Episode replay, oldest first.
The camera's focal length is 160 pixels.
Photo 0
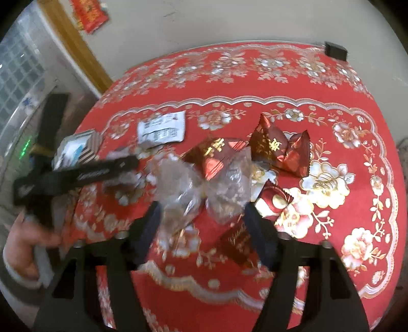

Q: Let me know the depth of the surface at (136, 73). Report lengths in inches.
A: Depth: 18.5 inches.
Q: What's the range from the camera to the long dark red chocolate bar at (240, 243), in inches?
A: It's roughly 5.2 inches from the lens.
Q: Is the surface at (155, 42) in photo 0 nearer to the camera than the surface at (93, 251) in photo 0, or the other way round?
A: It's the surface at (93, 251) in photo 0.
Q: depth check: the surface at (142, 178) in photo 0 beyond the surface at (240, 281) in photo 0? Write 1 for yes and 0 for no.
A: 1
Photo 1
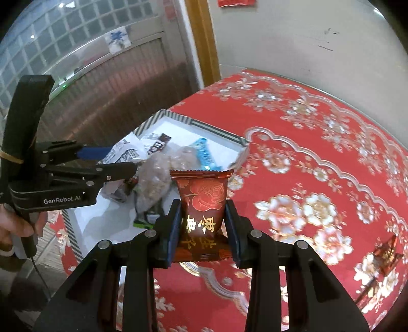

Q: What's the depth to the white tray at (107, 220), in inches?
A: Approximately 9.2 inches.
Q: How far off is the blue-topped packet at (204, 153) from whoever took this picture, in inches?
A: Approximately 10.0 inches.
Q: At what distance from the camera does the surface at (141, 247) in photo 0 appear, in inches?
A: Estimated at 2.8 inches.
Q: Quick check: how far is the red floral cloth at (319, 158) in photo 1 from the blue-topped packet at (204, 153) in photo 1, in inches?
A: Around 8.5 inches.
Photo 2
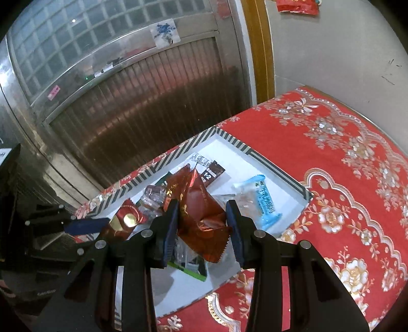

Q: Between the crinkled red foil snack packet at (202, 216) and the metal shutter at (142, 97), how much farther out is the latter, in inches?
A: The metal shutter at (142, 97) is farther by 12.8 inches.
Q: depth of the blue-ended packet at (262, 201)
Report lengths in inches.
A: I'd estimate 7.7 inches.
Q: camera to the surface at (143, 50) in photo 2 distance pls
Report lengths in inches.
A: About 13.1 inches.
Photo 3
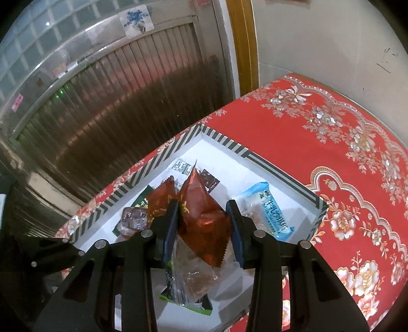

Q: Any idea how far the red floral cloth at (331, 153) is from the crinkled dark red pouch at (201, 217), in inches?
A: About 10.0 inches.
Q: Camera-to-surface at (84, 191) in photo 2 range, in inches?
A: It's roughly 19.0 inches from the lens.
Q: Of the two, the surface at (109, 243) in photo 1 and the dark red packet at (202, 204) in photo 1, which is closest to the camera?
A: The surface at (109, 243) in photo 1, by the look of it.
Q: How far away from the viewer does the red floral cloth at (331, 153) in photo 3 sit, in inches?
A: The camera is 8.0 inches from the red floral cloth at (331, 153) in photo 3.
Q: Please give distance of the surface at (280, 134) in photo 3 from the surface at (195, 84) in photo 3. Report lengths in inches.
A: Looks like 14.2 inches.
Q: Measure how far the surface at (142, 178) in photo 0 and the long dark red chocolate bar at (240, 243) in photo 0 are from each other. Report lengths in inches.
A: roughly 6.1 inches
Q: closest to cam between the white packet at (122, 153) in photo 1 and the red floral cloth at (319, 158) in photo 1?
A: The white packet is the nearer one.
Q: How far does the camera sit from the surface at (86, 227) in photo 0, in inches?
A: 8.0 inches.
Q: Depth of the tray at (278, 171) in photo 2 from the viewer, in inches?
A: It's 8.4 inches away.
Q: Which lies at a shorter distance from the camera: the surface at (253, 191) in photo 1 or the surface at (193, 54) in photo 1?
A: Closer: the surface at (253, 191) in photo 1
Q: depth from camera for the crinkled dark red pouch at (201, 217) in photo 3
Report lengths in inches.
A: The camera is 4.2 inches from the crinkled dark red pouch at (201, 217) in photo 3.
